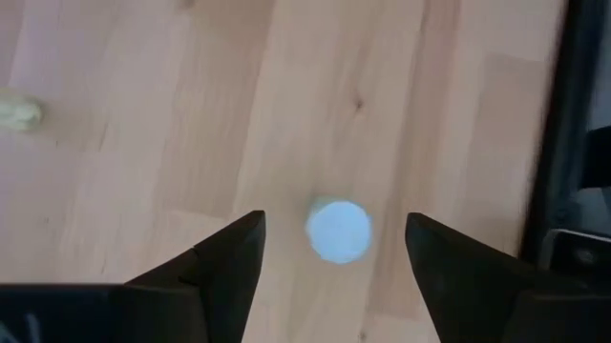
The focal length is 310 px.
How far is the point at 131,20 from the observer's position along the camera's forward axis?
0.188m

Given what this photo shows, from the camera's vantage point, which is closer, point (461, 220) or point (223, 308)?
point (223, 308)

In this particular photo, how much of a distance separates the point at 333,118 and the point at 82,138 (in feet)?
0.504

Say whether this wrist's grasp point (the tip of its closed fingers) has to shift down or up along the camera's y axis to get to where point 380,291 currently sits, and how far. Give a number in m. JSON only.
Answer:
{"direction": "down", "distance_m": 0.056}

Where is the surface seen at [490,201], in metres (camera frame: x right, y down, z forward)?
(0.121, 0.018, 0.204)

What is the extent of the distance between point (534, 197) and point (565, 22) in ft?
0.405

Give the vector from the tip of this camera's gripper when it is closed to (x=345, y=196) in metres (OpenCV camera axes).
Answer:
(0.013, -0.005, 0.087)

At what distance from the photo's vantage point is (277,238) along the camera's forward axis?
0.633 ft

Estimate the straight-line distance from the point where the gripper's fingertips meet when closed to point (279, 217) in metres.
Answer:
0.089

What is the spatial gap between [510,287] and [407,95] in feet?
0.533

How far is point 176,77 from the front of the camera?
189mm

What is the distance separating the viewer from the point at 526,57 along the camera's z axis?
208mm

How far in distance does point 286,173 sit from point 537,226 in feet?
0.541

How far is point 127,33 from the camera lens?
0.615 feet

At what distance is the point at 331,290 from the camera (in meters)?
0.195

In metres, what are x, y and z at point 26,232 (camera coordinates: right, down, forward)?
(-0.168, 0.034, 0.182)

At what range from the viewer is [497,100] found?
0.206 meters

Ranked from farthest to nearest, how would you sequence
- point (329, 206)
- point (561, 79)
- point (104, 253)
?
point (561, 79), point (104, 253), point (329, 206)

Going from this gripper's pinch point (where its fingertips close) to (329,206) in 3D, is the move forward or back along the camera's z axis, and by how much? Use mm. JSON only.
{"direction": "forward", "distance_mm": 24}

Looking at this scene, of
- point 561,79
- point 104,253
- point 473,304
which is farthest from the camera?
point 561,79

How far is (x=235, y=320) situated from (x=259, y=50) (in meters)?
0.164

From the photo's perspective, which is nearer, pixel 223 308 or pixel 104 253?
pixel 223 308

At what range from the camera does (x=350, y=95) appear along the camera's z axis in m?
0.198

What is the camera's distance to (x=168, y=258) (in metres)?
0.188

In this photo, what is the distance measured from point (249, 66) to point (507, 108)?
173mm

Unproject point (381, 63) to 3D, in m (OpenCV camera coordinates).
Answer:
(0.047, -0.072, 0.200)

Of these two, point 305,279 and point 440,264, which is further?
point 305,279
